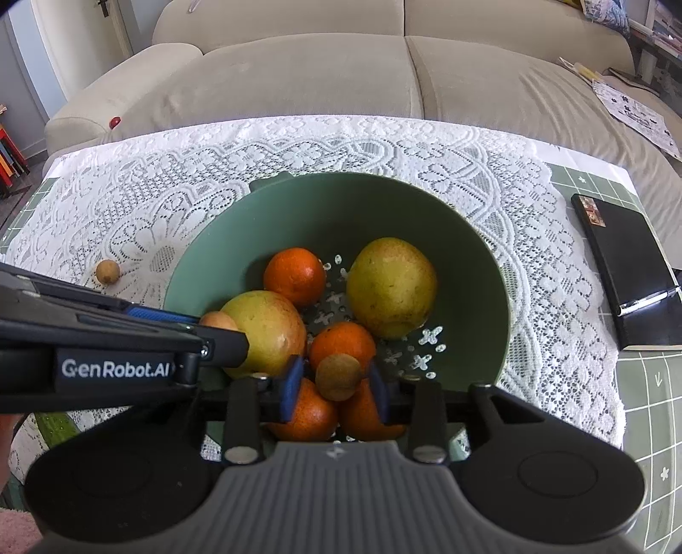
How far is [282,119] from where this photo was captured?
441 millimetres

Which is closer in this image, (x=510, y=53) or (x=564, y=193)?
(x=564, y=193)

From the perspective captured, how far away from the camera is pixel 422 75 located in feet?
1.806

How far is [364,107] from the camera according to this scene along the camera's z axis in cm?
47.2

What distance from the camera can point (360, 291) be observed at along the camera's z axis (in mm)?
206

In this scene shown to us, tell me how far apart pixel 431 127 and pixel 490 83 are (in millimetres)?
285

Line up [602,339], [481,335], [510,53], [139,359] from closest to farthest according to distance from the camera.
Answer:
[139,359] < [481,335] < [602,339] < [510,53]

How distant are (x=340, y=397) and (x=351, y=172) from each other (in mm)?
150

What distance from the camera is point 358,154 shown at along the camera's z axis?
14.54 inches

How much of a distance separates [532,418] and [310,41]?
3.202ft

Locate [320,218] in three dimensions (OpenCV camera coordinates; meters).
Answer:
(-0.012, -0.052, 0.241)

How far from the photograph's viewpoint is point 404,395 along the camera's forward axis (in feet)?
0.319

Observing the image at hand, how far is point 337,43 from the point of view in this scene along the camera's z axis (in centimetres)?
68.5

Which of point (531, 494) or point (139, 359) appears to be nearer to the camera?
point (531, 494)

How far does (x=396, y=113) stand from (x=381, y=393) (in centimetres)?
49.6

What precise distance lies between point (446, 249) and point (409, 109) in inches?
15.75

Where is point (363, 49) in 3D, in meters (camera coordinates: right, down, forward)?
(0.071, -0.603, 0.646)

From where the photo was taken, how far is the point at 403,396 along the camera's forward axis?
0.097m

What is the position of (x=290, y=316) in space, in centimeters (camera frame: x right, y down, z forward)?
(-2.8, 1.8, 19.5)

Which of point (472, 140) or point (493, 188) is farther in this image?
point (472, 140)

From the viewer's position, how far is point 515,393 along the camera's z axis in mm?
203

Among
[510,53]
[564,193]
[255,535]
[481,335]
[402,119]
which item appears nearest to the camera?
[255,535]

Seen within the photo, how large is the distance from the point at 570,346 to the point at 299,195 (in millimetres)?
256
